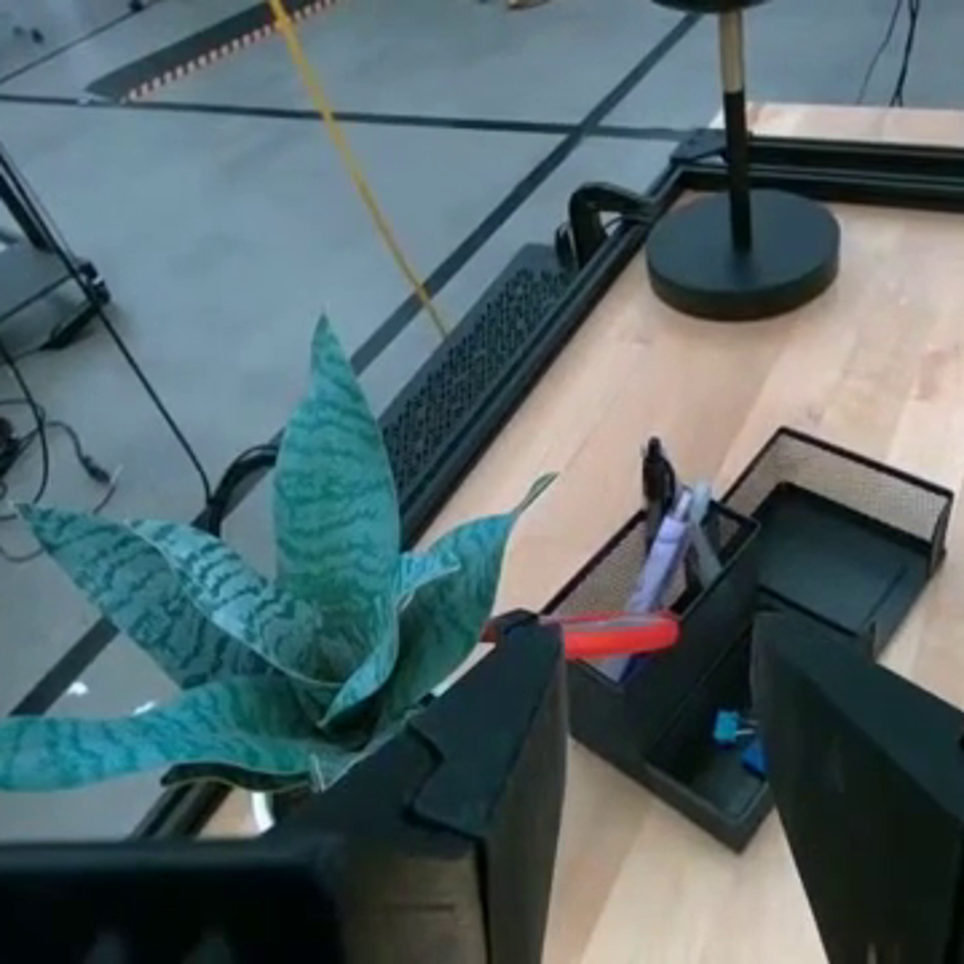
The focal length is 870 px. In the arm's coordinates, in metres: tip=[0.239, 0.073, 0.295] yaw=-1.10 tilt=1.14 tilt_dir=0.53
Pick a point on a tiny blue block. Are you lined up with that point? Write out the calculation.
Tiny blue block: at (732, 729)
Going straight down, the gripper lands: below the picture
Offset right in the picture: about 0.026 m
Offset up in the picture: about 0.155 m
Picture right, in the arm's axes = (cos(yaw), sin(yaw)) = (cos(-1.10), sin(-1.10)) = (0.454, -0.891)
Picture up, in the arm's axes = (-sin(yaw), cos(yaw)) = (0.891, 0.454)
Move = offset right * picture right + offset up * picture up = 0.026 * (0.454, -0.891) + 0.155 * (0.891, 0.454) = (0.150, 0.047) m
Target = tip + move = (0.239, 0.073) + (0.150, 0.047) = (0.389, 0.120) m
Distance to move = sqrt(0.150^2 + 0.047^2) = 0.157 m
Lined up (within 0.02 m)? 0.157 >= 0.02, so no
